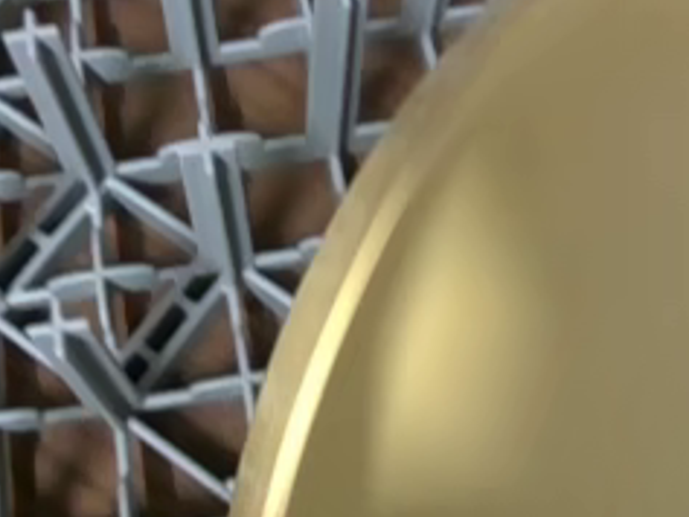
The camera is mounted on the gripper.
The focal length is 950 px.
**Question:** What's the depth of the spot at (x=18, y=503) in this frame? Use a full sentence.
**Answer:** The z-distance from the camera to the spot at (x=18, y=503) is 10.2 inches.

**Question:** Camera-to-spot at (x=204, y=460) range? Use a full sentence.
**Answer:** The camera is separated from the spot at (x=204, y=460) by 10.3 inches.

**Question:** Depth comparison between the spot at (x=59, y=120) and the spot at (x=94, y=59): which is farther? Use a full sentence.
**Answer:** Of the spot at (x=59, y=120) and the spot at (x=94, y=59), the camera is farther from the spot at (x=94, y=59).

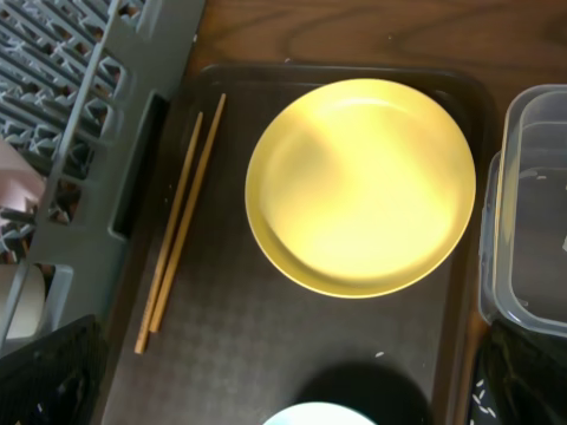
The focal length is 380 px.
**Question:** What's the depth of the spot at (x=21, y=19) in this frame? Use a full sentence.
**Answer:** The z-distance from the camera to the spot at (x=21, y=19) is 17.7 inches.

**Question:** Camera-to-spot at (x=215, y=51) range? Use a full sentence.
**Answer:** The camera is separated from the spot at (x=215, y=51) by 16.4 inches.

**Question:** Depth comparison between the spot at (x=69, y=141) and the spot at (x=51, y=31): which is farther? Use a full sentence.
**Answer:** Of the spot at (x=69, y=141) and the spot at (x=51, y=31), the camera is farther from the spot at (x=51, y=31).

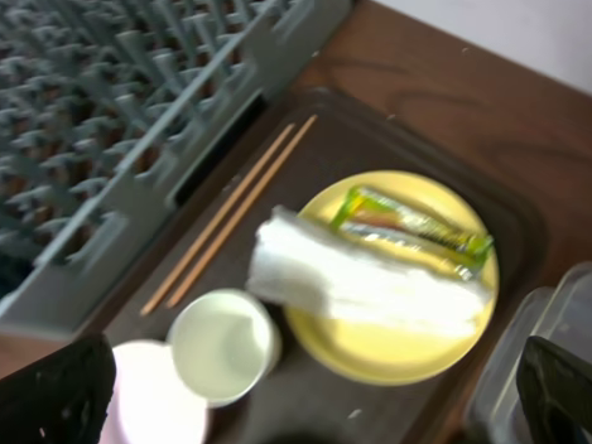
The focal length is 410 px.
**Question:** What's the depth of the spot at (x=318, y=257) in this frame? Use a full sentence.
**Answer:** The z-distance from the camera to the spot at (x=318, y=257) is 14.0 inches.

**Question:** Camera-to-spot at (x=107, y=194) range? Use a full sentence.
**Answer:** The camera is separated from the spot at (x=107, y=194) by 13.2 inches.

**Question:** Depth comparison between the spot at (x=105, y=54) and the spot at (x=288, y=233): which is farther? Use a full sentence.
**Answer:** Of the spot at (x=105, y=54) and the spot at (x=288, y=233), the camera is farther from the spot at (x=105, y=54).

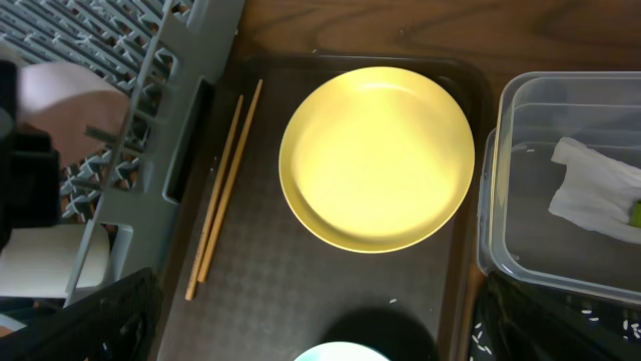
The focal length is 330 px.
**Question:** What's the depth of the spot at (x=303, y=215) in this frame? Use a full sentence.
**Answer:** The z-distance from the camera to the spot at (x=303, y=215) is 12.8 inches.

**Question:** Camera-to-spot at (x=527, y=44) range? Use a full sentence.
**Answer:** The camera is separated from the spot at (x=527, y=44) by 12.4 inches.

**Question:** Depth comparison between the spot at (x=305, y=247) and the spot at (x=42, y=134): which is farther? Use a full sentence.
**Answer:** Of the spot at (x=305, y=247) and the spot at (x=42, y=134), the camera is farther from the spot at (x=305, y=247).

